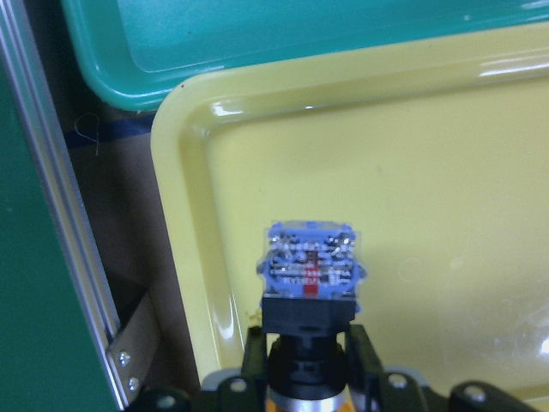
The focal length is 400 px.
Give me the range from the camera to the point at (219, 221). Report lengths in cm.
24.0 centimetres from the camera.
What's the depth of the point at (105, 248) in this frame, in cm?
It's about 24.4 centimetres away.
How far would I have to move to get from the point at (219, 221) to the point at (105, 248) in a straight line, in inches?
It comes to 2.8 inches.
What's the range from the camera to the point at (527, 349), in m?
Approximately 0.263 metres.
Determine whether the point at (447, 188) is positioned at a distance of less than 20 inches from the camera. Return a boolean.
True
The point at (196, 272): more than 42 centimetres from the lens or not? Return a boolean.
False
